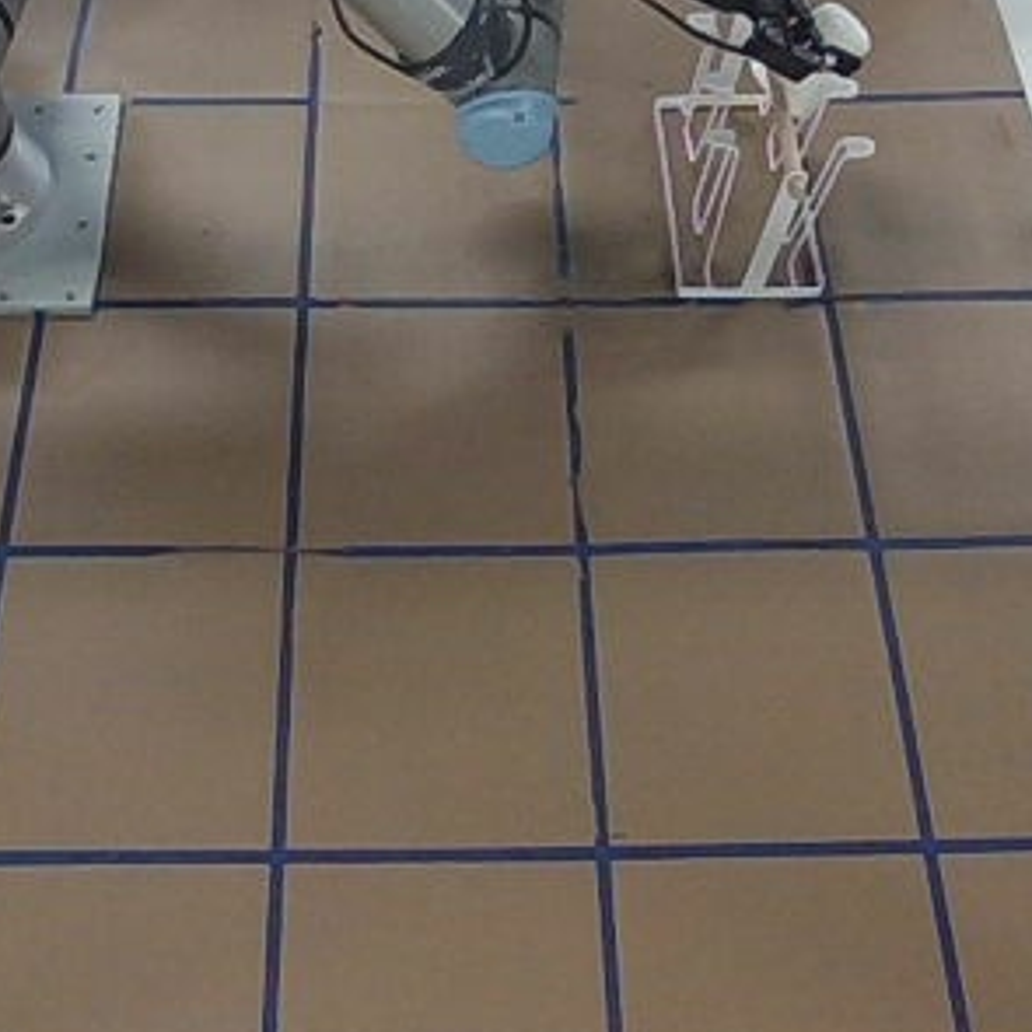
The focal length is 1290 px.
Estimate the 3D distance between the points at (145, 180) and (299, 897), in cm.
67.6
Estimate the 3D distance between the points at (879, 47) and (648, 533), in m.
0.601
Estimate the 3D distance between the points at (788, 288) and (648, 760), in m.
0.452
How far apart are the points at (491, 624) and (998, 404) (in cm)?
48.6
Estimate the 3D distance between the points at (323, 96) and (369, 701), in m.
0.615
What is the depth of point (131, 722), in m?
0.996
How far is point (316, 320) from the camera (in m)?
1.172
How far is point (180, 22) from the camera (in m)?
1.353
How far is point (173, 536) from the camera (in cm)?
107.3
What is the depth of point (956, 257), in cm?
119.7
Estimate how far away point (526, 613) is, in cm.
103.6
